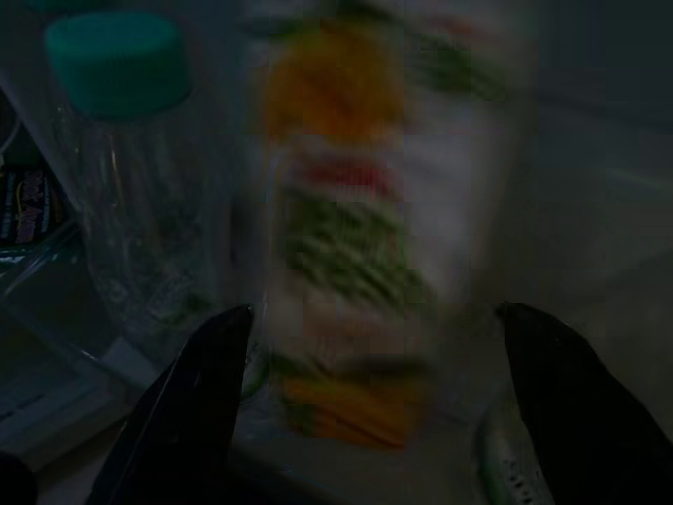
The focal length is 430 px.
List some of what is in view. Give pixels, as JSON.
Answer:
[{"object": "teal cap", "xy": [120, 67]}]

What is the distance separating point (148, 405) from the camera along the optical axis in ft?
0.237

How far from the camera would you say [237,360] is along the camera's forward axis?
9.7 cm

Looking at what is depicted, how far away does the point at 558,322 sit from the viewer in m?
0.086

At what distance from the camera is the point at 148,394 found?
7.6 centimetres

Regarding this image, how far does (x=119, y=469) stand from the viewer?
0.210 ft

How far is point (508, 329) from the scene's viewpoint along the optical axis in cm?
9.6

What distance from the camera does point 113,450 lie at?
0.231 feet

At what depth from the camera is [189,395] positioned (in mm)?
73
